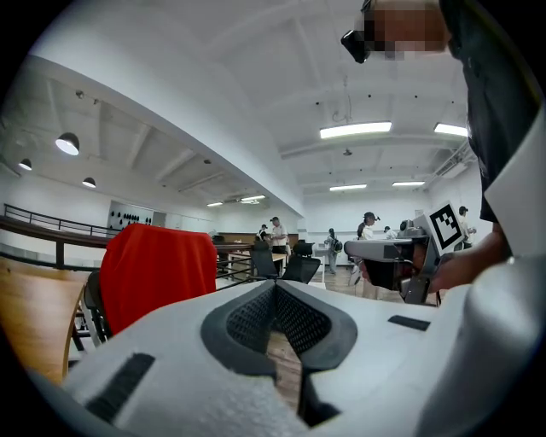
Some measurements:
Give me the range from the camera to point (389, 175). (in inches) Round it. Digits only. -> 143
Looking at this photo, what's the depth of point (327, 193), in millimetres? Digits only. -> 5513
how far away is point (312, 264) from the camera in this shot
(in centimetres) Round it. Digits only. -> 145
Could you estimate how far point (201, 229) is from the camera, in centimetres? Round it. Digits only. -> 690
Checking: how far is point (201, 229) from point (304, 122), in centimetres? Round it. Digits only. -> 716
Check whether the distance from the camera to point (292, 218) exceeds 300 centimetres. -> yes
